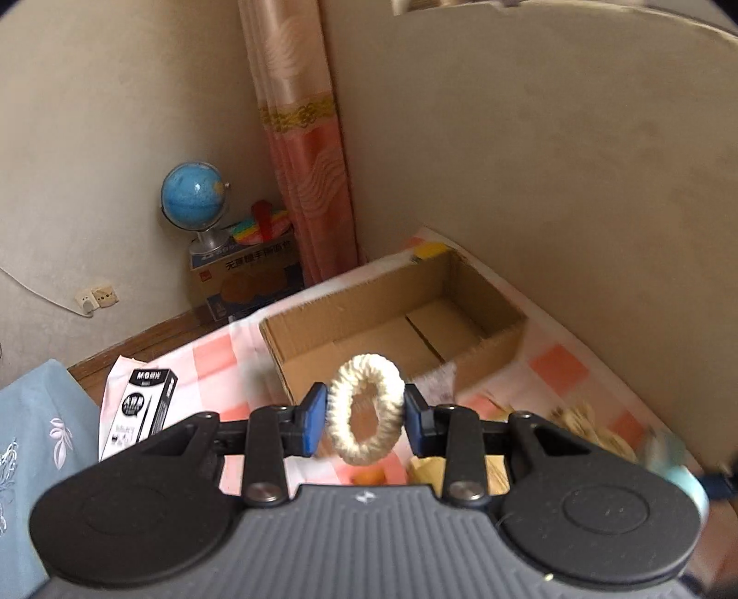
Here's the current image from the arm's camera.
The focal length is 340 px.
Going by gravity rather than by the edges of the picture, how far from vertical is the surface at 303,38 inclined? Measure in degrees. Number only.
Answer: 1
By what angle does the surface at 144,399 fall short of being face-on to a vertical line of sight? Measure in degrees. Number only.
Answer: 2
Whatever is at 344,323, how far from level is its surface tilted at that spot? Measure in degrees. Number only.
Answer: 84
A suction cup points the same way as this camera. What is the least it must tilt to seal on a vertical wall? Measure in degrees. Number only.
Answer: 41
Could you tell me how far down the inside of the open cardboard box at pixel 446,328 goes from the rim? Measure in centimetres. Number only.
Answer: 6.2
